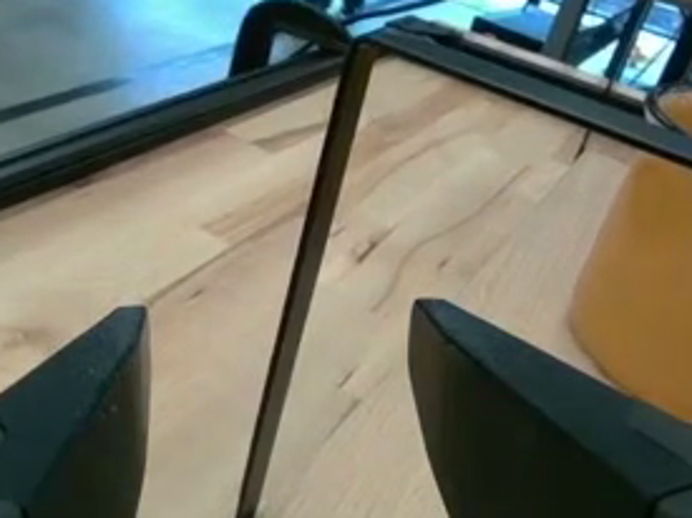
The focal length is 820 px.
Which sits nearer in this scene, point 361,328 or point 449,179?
point 361,328

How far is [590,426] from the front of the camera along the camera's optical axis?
7.6 centimetres

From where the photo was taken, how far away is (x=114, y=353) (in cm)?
8.6

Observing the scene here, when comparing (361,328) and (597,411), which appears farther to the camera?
(361,328)

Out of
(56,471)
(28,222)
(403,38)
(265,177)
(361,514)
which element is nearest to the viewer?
(56,471)

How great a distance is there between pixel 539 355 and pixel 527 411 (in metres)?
0.014

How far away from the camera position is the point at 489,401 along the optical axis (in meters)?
0.088

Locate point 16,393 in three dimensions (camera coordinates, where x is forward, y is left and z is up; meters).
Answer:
(0.075, 0.031, -0.013)

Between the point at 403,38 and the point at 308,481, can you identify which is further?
the point at 308,481

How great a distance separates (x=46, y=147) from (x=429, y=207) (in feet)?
0.771

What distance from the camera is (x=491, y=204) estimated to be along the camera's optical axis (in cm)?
54.9

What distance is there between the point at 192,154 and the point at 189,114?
41 millimetres

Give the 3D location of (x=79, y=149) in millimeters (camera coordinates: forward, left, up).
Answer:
(430, 147, 60)

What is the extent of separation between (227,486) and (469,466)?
0.208 meters

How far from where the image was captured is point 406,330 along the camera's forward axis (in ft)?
1.307

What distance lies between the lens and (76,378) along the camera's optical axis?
0.079m

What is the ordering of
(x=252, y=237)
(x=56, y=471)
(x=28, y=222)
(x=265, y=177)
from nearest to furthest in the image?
(x=56, y=471)
(x=28, y=222)
(x=252, y=237)
(x=265, y=177)

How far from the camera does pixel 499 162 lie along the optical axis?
24.11 inches

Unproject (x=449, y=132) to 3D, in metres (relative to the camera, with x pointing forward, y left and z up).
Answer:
(0.643, -0.076, 0.098)

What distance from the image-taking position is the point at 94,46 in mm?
2604

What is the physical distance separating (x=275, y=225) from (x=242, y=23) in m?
0.310

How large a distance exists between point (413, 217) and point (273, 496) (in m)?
0.254

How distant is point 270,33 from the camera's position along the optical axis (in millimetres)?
696
